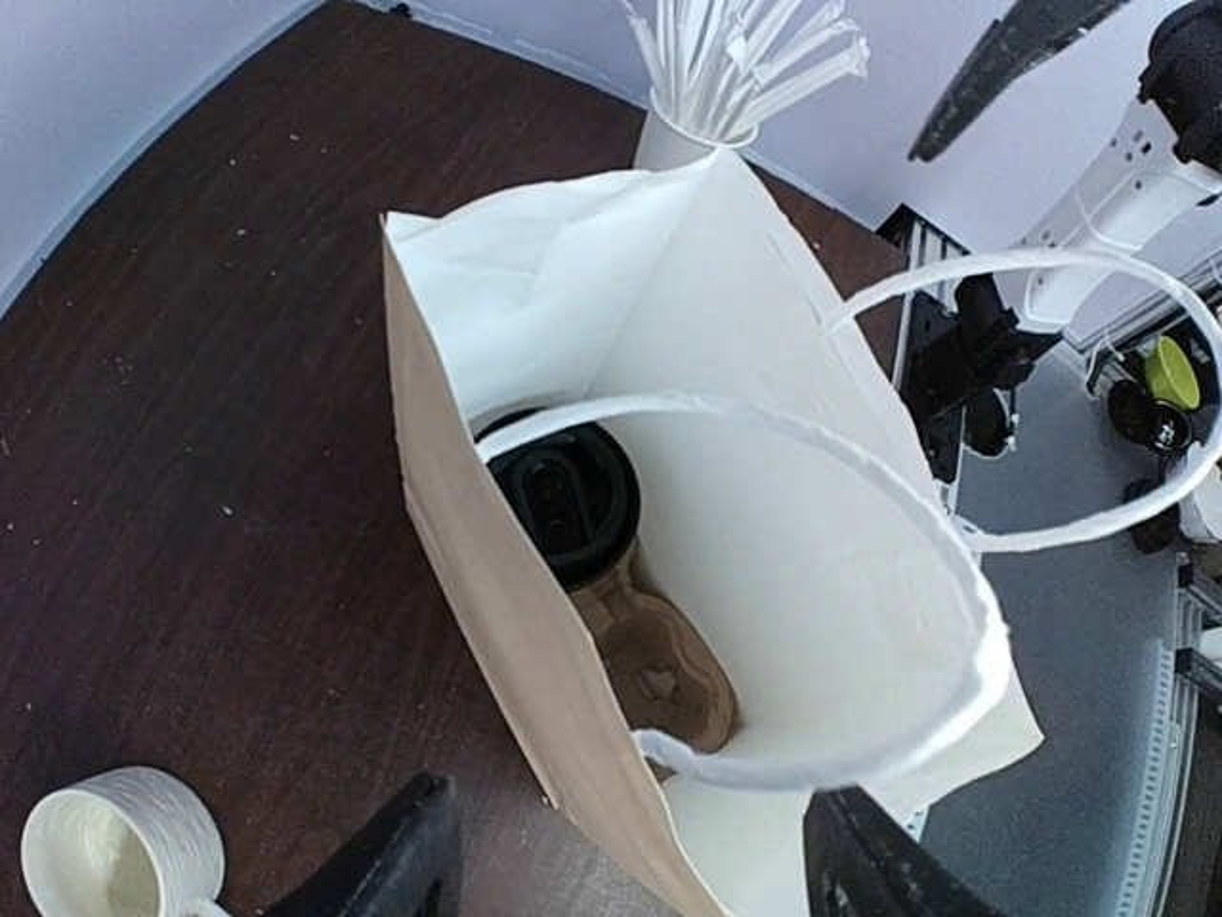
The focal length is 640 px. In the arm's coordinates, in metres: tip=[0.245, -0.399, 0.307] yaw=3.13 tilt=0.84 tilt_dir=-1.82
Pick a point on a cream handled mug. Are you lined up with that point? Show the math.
Cream handled mug: at (121, 845)
Spot straight below the gripper: (506, 743)
Gap right in the image ≈ -0.236 m
Gap up in the image ≈ -0.093 m
Image right, in the arm's axes = (cos(yaw), sin(yaw)) = (cos(3.13), sin(3.13)) = (-1.000, 0.012)
Image up, in the arm's axes = (-sin(yaw), cos(yaw)) = (-0.012, -1.000)
Move = gap right × image right + gap up × image up = -0.236 × (-1.000, 0.012) + (-0.093) × (-0.012, -1.000) = (0.237, 0.090) m
Goal = tip + move = (0.245, -0.399) + (0.237, 0.090) = (0.482, -0.309) m
Distance to move = √(0.237² + 0.090²) = 0.254 m
Lined up (within 0.02 m)? 0.254 ≥ 0.02, so no
